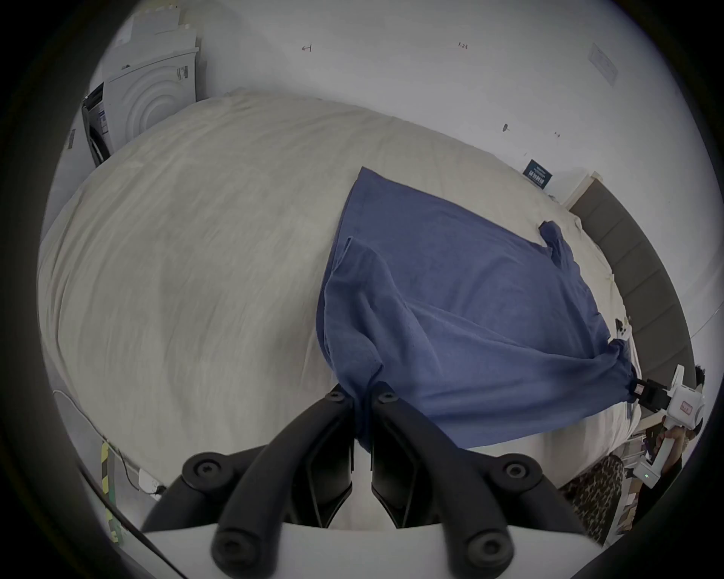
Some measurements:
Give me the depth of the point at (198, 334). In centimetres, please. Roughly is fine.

~15 centimetres.

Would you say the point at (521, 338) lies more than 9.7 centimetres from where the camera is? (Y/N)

Y.

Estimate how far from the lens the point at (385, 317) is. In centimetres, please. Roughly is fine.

~17 centimetres.

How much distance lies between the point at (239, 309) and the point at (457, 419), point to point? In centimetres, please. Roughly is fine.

~22 centimetres.

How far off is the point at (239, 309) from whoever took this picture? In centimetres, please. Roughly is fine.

~17 centimetres.

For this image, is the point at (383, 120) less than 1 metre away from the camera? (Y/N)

Y.

